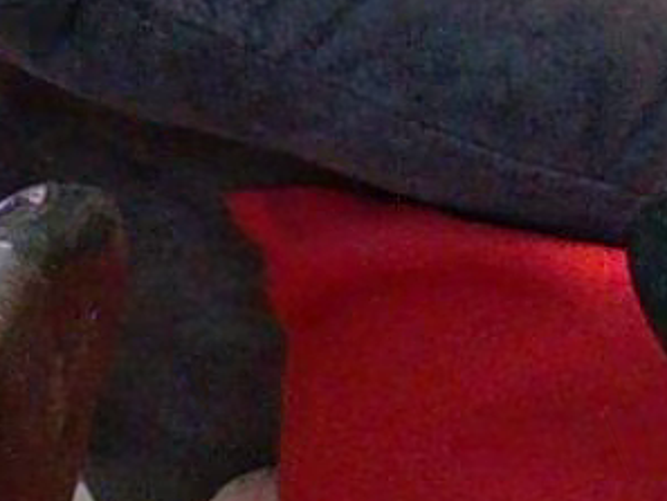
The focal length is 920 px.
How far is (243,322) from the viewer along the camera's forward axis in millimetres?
303

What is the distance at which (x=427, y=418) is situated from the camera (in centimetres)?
24.6

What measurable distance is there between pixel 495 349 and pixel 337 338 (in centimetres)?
5.0

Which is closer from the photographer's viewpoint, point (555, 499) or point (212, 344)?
point (555, 499)

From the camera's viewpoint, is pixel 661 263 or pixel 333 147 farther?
pixel 333 147

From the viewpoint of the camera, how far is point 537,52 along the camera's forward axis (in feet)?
0.659

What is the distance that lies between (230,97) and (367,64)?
0.033 m

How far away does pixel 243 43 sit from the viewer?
0.198 meters

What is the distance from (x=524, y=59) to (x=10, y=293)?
15.3 centimetres

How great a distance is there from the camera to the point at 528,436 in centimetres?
23.2

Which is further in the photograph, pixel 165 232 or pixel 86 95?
pixel 165 232

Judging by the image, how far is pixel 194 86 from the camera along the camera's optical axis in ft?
0.684

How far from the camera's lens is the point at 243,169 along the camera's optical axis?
25.6 cm

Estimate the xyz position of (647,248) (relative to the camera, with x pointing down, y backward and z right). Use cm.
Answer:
(0.0, -10.2, 3.5)

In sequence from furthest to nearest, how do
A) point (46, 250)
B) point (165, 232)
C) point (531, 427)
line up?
point (165, 232), point (531, 427), point (46, 250)

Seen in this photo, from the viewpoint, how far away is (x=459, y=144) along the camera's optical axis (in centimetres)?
21.6

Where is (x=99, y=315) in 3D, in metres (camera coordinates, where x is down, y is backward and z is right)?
(0.007, -0.095, -0.024)

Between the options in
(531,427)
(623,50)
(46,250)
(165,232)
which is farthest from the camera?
(165,232)

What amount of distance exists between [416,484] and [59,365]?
0.594ft

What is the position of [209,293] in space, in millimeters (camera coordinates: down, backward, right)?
(13, -297, -40)

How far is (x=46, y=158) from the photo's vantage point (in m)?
0.272

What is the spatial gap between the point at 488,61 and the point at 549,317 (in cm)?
6.6
